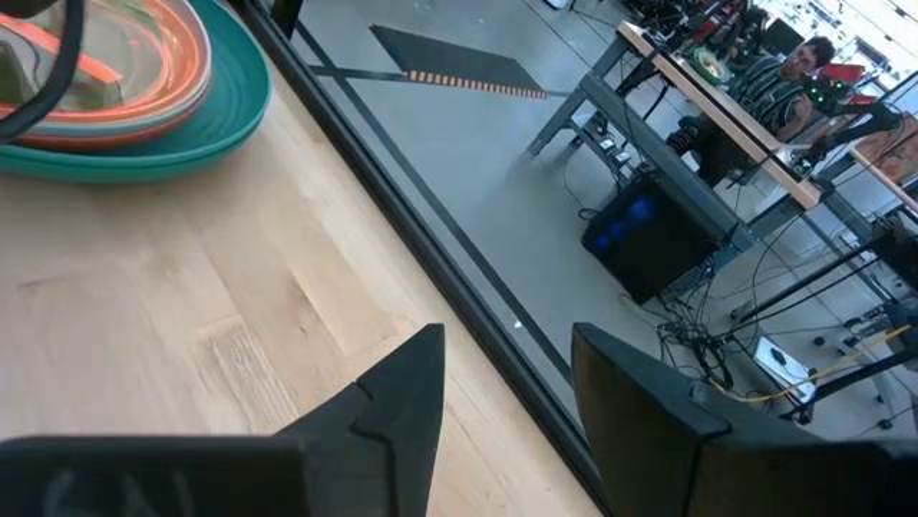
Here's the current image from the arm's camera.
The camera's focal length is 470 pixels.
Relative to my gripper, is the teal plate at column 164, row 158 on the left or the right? Left.
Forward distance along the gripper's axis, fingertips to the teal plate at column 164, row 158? Around 19.1 centimeters.
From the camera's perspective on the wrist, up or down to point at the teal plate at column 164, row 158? Up.
